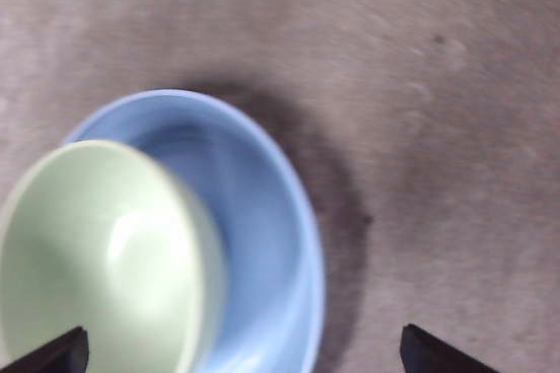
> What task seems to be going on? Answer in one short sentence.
The gripper seems to be stacking or unstacking dishes.
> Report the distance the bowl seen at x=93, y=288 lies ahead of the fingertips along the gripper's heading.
5.5 inches.
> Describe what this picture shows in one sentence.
A pale green bowl or cup sits inside a larger blue bowl on a grayish-brown surface, with dark gripper tips at the bottom edge.
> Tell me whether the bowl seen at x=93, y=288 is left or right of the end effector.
Left.
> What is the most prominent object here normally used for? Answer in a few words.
Holding food or drink
